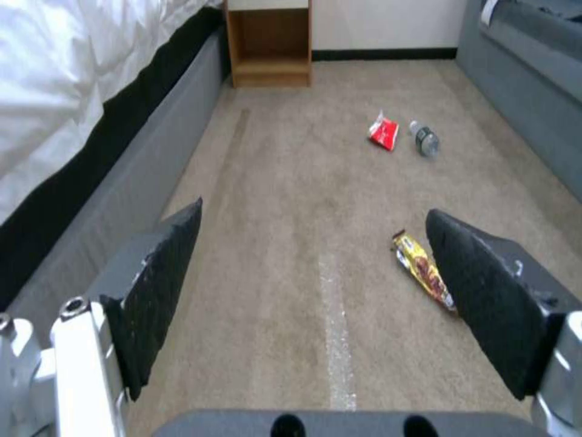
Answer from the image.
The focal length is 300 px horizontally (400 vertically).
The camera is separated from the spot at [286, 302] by 69 cm.
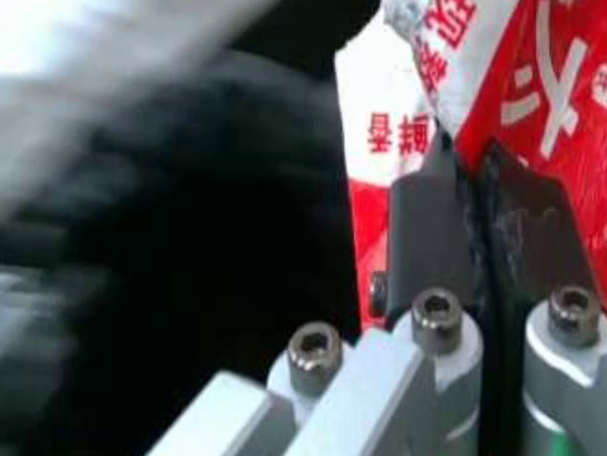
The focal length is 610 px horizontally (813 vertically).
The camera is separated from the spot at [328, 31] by 81 cm.
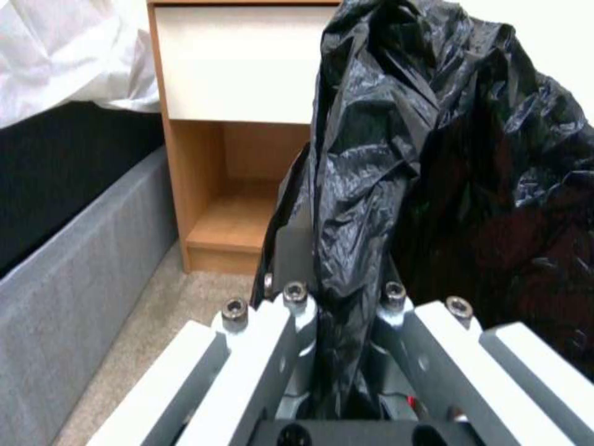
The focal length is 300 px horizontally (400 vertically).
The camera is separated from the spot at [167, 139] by 60 cm.
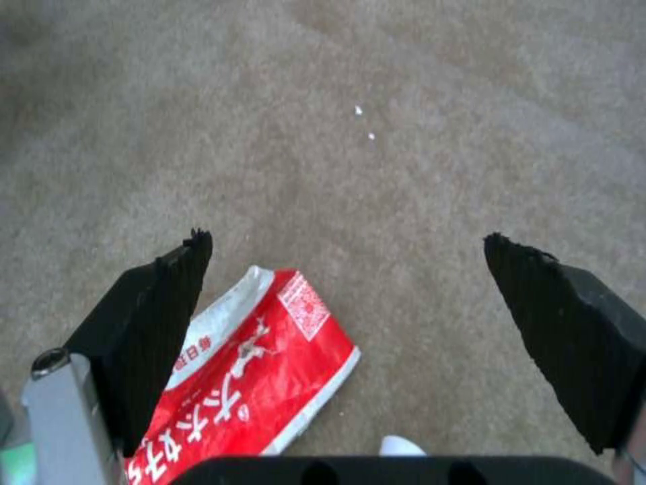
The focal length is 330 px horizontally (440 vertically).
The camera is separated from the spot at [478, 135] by 37 cm.
